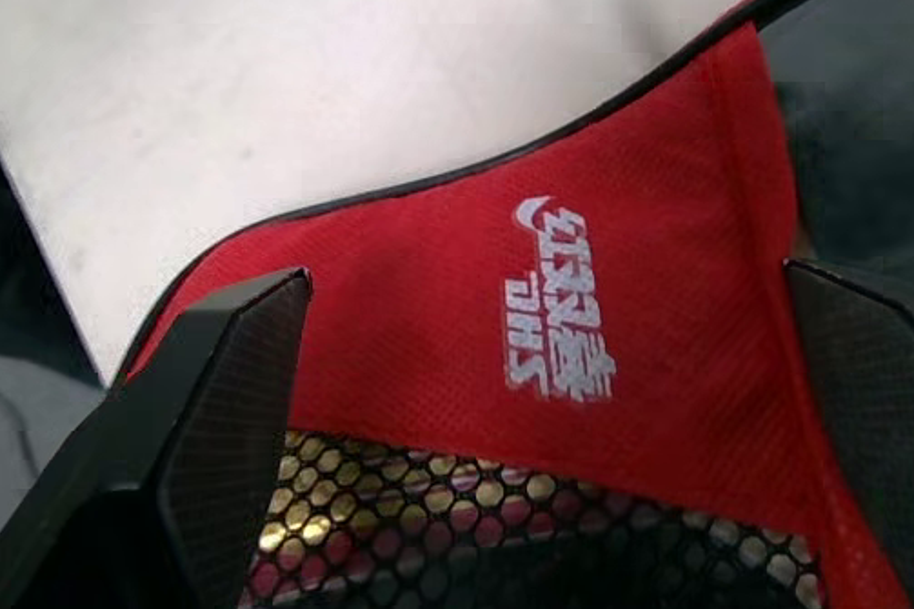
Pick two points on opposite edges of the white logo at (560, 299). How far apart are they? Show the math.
Actual span: about 1.4 cm
Opposite edges: (506, 299), (595, 299)
Span in the image = 595 - 506 = 89 px
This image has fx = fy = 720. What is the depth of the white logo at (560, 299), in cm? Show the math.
Depth = focal length * actual span / span in the image = 720 * 1.4 / 89 = 11.3 cm
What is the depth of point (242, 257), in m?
0.152
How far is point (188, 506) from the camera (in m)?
0.064
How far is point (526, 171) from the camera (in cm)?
13.9
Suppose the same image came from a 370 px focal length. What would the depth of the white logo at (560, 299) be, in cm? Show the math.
Depth = focal length * actual span / span in the image = 370 * 1.4 / 89 = 5.8 cm
